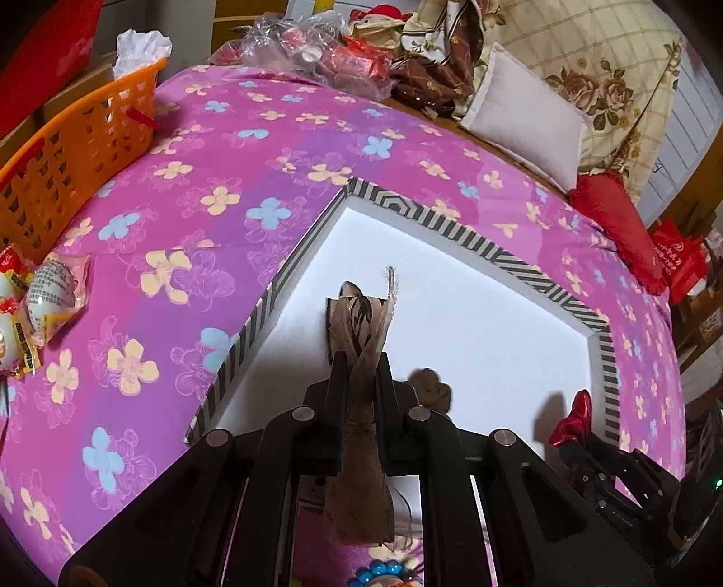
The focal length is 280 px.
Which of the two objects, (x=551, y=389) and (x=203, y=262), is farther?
(x=551, y=389)

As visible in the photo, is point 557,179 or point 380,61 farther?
point 557,179

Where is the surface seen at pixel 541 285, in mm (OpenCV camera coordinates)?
(181, -10, 231)

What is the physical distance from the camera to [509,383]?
0.641 ft

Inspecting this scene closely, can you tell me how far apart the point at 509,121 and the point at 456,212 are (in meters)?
0.55

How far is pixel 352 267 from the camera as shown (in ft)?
0.71

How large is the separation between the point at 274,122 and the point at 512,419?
17.26 inches

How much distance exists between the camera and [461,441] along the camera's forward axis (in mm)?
64

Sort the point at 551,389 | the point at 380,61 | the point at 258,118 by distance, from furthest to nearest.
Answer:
1. the point at 380,61
2. the point at 258,118
3. the point at 551,389

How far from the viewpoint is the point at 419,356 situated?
190mm

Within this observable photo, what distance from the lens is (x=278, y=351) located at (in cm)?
16.7

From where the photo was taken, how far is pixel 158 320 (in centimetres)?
15.5

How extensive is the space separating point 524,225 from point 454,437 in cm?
34.0

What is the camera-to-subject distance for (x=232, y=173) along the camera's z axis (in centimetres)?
24.8

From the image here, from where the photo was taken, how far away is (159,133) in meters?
0.26

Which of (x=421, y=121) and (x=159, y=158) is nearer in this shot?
(x=159, y=158)

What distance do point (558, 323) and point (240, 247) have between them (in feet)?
1.05

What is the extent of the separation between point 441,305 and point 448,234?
65 mm

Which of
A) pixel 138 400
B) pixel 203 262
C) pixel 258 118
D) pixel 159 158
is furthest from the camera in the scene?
pixel 258 118

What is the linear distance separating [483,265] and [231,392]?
23.1cm

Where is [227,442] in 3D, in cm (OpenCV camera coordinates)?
(-3.6, 4.1, 6.3)

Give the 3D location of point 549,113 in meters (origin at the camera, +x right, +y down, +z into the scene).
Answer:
(0.571, -0.545, 0.546)

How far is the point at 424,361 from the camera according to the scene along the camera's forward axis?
18.8 centimetres
